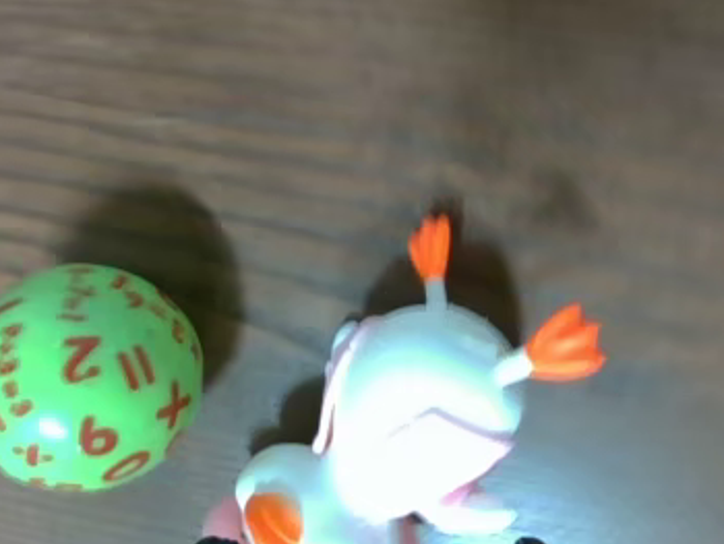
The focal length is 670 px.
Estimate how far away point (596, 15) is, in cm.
19.1
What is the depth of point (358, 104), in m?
0.208
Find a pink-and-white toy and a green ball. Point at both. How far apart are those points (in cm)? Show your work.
Pink-and-white toy: pixel (429, 373), depth: about 17.1 cm
Green ball: pixel (79, 377), depth: about 17.0 cm
Offset in the image plane: about 8.9 cm
Depth offset = 17.1 - 17.0 = 0.1 cm
Total distance = sqrt(offset in the image plane^2 + depth offset^2) = sqrt(8.9^2 + 0.1^2) = 8.9 cm
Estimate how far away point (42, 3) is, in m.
0.221
